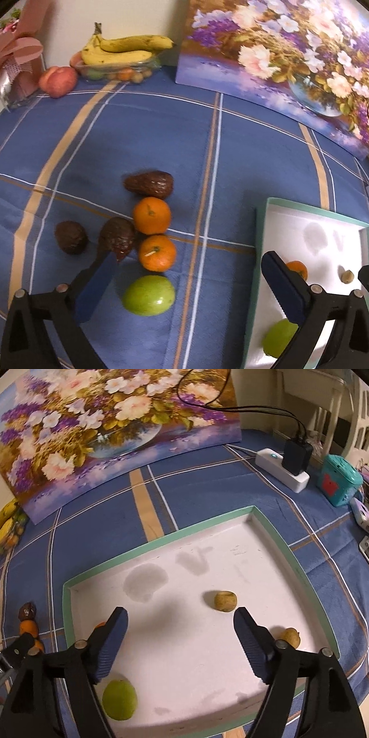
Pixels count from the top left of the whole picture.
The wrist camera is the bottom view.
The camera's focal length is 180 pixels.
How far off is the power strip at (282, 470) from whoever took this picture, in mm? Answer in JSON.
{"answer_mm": 270}

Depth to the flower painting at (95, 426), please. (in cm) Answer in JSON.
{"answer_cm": 25.3}

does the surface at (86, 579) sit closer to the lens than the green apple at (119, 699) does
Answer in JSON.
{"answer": false}

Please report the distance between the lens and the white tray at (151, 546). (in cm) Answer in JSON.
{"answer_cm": 21.8}

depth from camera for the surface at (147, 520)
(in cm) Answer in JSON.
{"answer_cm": 26.5}

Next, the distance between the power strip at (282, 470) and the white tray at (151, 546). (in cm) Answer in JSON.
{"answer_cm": 28.3}

